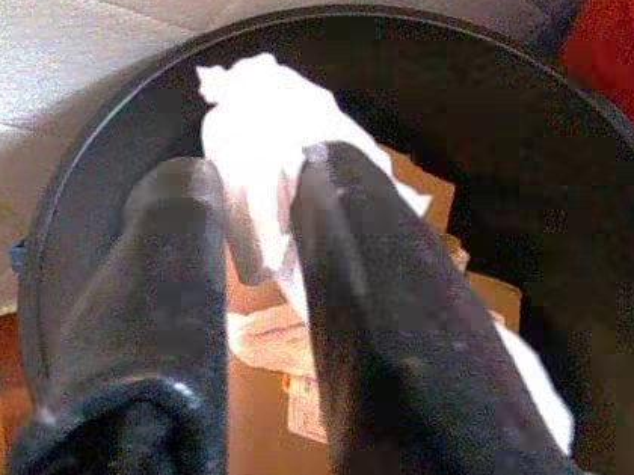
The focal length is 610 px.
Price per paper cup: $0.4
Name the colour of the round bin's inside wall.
Black
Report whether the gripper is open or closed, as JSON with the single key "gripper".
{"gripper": "open"}
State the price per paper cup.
$0.4
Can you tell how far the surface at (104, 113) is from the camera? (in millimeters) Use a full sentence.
The camera sees the surface at (104, 113) at a depth of 274 millimeters.
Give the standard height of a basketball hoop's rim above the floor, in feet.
10 feet
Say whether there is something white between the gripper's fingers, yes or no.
Yes, there is
